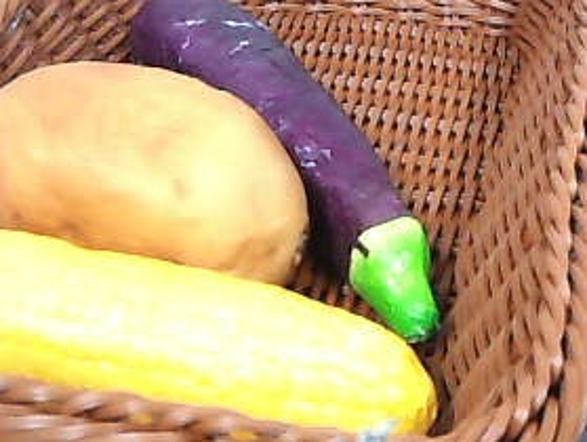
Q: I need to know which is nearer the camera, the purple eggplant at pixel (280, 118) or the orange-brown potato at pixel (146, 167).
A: orange-brown potato
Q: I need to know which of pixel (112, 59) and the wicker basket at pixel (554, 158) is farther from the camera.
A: pixel (112, 59)
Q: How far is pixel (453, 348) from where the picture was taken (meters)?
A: 0.249
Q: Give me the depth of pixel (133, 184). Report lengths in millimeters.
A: 233
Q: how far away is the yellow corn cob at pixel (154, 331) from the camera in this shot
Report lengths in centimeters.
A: 21.4
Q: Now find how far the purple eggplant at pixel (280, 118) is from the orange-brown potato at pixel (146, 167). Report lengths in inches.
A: 2.1
